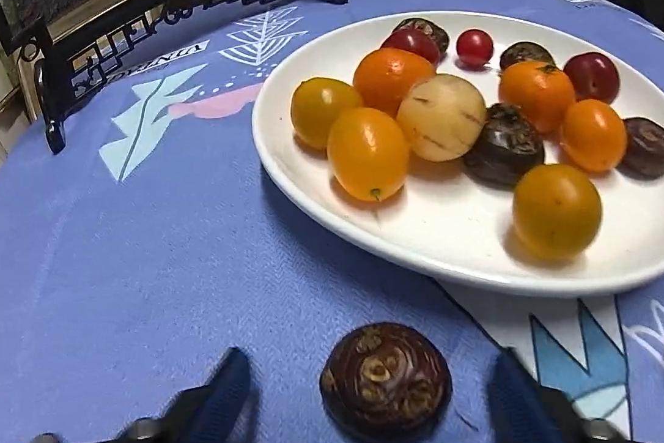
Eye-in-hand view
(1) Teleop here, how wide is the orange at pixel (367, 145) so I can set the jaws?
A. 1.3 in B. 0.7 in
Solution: A.
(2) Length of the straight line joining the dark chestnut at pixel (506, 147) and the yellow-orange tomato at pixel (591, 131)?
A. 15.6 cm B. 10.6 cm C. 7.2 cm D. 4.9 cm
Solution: D.
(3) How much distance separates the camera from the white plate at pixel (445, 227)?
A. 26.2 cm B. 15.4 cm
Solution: B.
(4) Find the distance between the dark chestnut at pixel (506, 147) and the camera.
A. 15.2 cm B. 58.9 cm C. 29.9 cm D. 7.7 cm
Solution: A.
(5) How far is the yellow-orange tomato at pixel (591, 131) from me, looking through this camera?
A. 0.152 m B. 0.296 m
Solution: A.
